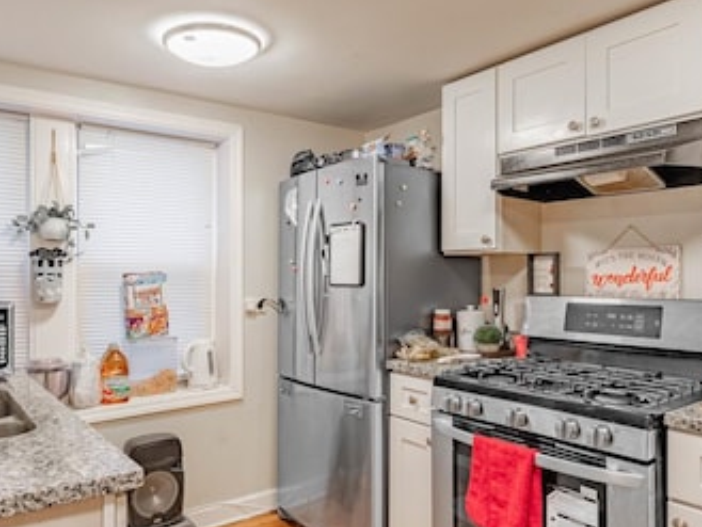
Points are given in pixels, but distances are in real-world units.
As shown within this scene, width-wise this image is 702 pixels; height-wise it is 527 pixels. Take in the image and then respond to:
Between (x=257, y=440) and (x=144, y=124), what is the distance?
1.79 m

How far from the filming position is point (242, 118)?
3233mm

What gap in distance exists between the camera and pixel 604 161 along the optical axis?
2.01 m

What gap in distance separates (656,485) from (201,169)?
2.62m

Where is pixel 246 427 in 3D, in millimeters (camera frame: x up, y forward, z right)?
(-910, 3199, -579)

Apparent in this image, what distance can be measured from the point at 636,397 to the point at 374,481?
1220 mm

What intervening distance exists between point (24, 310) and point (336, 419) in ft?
5.05

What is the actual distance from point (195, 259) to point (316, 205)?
2.70 ft

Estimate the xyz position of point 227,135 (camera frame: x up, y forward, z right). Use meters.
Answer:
(0.69, 3.18, -0.67)

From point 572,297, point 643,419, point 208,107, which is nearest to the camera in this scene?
point 643,419

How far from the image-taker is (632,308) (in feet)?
7.43

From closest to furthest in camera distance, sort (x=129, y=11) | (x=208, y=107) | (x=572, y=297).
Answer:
1. (x=129, y=11)
2. (x=572, y=297)
3. (x=208, y=107)

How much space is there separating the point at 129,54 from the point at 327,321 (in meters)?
1.46

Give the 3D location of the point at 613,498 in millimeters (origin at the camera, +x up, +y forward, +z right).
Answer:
(-675, 1675, 749)

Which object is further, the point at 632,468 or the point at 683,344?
the point at 683,344

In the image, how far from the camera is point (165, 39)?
7.50ft

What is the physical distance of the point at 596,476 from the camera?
67.2 inches

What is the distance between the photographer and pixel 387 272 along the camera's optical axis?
2.58 metres

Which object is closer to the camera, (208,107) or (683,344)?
(683,344)

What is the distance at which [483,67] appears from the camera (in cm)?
261

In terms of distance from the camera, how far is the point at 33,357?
269 cm

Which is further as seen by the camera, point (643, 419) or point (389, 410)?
point (389, 410)

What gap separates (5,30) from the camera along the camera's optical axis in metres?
2.23
